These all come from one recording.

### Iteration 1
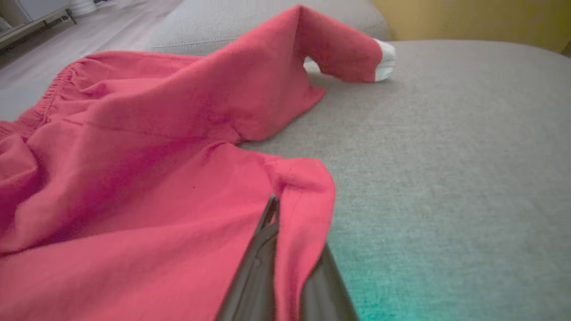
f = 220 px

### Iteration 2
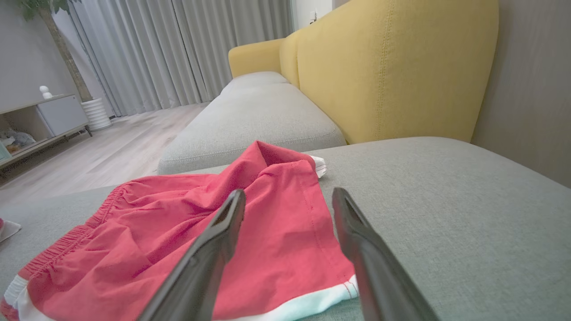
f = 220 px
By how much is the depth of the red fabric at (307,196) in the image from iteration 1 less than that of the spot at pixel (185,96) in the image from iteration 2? 3280 mm
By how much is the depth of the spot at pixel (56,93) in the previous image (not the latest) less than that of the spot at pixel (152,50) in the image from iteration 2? 2852 mm
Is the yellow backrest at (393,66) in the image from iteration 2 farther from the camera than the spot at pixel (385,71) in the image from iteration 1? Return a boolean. true
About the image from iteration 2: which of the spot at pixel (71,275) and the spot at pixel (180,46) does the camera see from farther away the spot at pixel (180,46)
